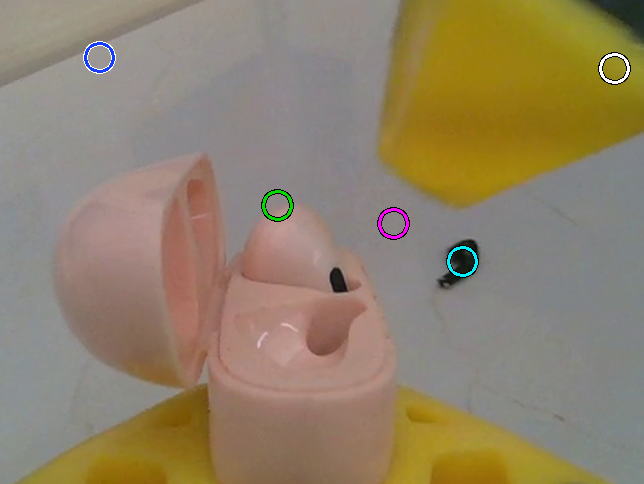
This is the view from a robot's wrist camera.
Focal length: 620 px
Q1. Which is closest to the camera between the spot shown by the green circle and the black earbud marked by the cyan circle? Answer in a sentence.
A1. Weighing the spot shown by the green circle against the black earbud marked by the cyan circle for camera distance, the nearer is the black earbud marked by the cyan circle.

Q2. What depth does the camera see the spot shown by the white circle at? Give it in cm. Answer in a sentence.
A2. Seen from the camera, the spot shown by the white circle lies at a depth of 7.1 cm.

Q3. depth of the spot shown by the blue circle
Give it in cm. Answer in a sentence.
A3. In this image, the depth of the spot shown by the blue circle is roughly 56.7 cm.

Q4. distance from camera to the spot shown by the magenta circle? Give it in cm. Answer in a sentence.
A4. The range from the camera to the spot shown by the magenta circle is 35.3 cm.

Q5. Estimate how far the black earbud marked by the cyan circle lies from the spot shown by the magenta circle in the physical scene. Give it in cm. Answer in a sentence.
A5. The distance from the spot shown by the magenta circle to the black earbud marked by the cyan circle is 5.0 cm.

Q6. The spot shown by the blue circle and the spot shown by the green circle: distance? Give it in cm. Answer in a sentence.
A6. As the crow flies, the spot shown by the blue circle to the spot shown by the green circle is 31.1 cm.

